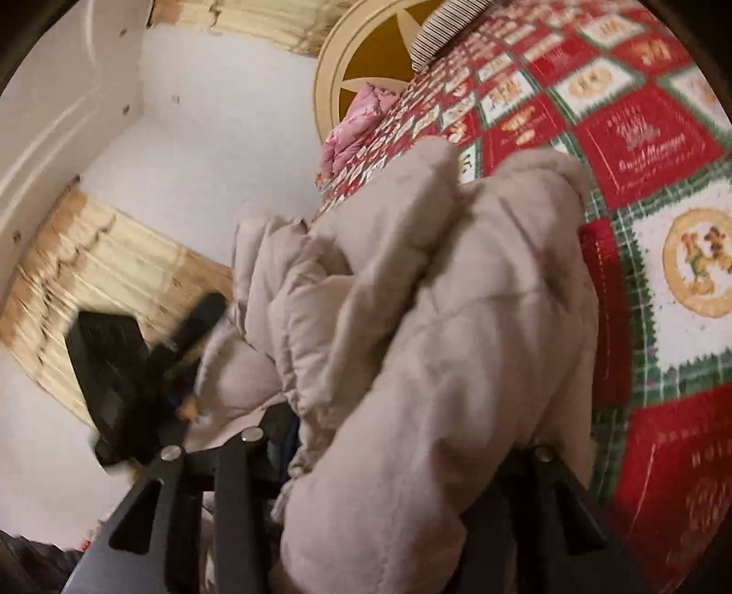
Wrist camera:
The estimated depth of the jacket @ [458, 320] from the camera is 0.07 m.
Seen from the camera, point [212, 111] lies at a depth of 1.48 m.
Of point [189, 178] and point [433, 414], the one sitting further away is point [189, 178].
